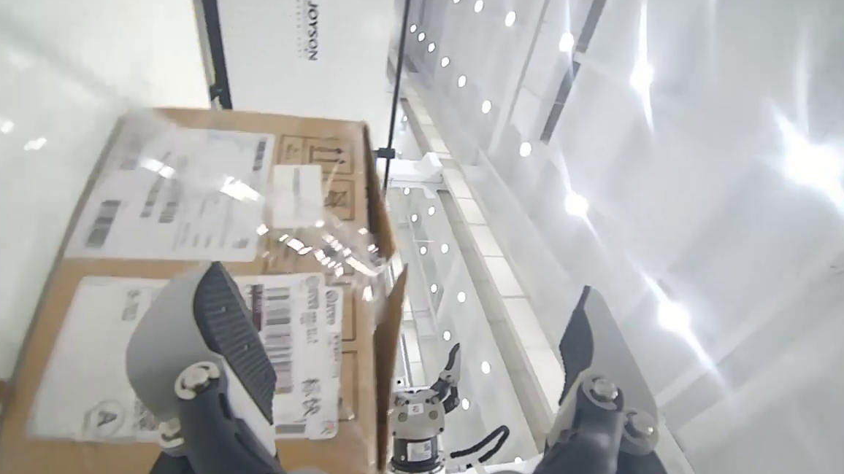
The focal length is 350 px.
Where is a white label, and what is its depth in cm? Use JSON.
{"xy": [298, 184], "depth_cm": 21.8}
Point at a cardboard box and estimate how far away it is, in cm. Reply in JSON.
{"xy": [49, 465], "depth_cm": 12.8}
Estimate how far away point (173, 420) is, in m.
0.078
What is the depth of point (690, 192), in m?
3.691
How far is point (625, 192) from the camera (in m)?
4.427
